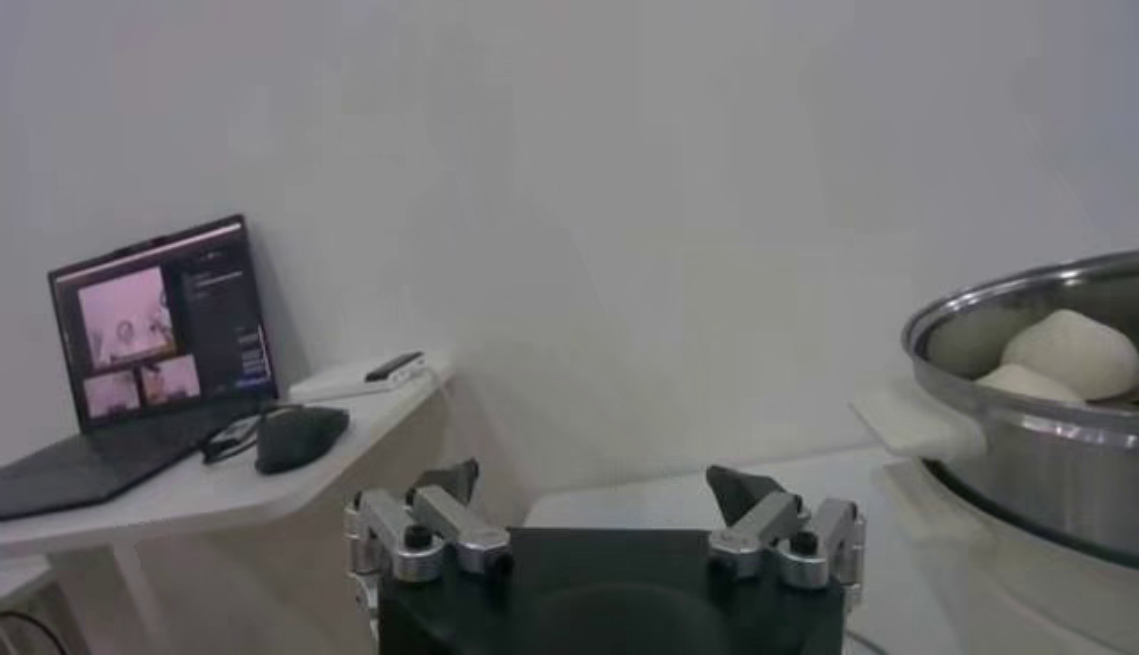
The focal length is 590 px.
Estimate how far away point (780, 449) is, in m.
0.70
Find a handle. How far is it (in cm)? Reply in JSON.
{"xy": [928, 431], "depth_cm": 30.9}
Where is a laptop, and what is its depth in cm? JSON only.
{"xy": [161, 321], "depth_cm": 80.5}
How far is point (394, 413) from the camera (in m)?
0.61
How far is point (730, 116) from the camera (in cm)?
63.8
